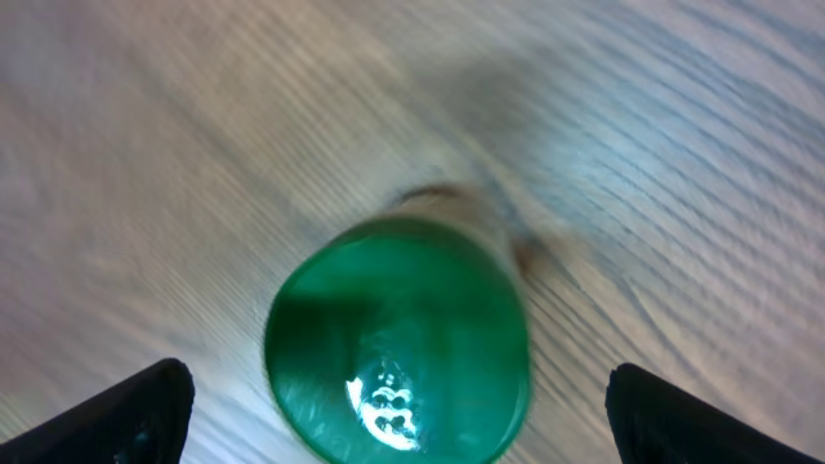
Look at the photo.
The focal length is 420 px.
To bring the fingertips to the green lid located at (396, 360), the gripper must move 0 cm to the left, 1 cm up and 0 cm back.
